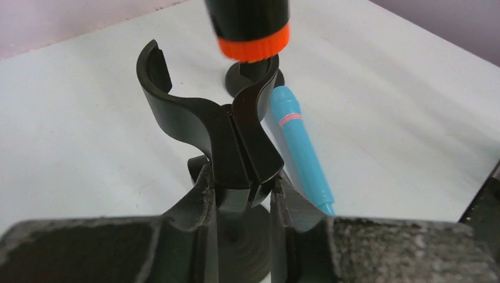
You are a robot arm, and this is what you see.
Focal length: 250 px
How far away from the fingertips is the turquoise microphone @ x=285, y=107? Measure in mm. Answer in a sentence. Distance from the claw tips to the turquoise microphone is estimated at 257 millimetres.
